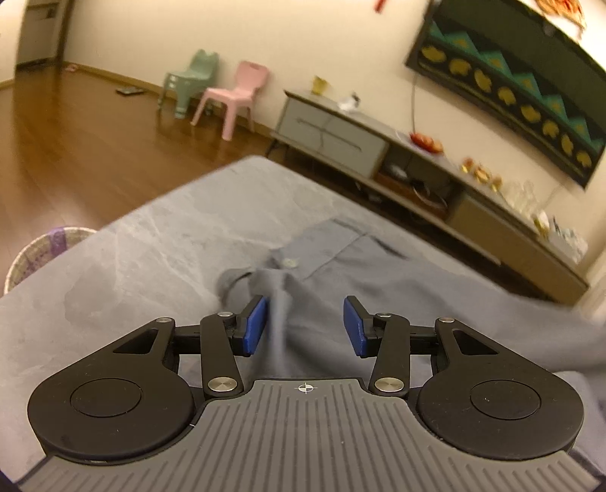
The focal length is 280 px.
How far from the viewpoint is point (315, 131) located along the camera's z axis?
1.553 meters

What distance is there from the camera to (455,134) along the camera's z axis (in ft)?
5.061

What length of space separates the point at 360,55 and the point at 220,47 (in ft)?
3.865

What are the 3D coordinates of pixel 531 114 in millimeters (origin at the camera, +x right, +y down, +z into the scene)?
(1335, -741, 1165)

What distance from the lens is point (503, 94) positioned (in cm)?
120.2

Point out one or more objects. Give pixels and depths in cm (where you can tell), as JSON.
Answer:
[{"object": "pink chair", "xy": [237, 97], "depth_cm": 175.9}, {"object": "grey garment", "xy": [341, 273]}, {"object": "grey marbled table", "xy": [152, 242], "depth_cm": 27.5}, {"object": "woven basket", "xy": [34, 254]}, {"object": "green chair", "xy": [193, 81], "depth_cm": 180.8}, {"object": "button", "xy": [290, 262]}]

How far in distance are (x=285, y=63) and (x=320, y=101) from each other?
0.567 metres

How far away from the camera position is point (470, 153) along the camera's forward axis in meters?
1.551

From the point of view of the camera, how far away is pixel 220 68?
194.8 cm

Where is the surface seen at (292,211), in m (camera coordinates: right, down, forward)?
(-0.026, -0.038, 0.423)

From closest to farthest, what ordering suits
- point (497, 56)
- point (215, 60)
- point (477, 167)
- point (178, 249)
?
point (178, 249), point (497, 56), point (477, 167), point (215, 60)

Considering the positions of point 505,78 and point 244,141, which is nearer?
point 505,78

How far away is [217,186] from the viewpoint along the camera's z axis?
40.7cm

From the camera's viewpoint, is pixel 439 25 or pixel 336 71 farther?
pixel 336 71

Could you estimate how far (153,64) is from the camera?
2109mm

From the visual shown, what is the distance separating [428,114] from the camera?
155.8 cm

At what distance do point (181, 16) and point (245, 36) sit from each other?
824mm

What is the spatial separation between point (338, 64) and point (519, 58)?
1.207 m
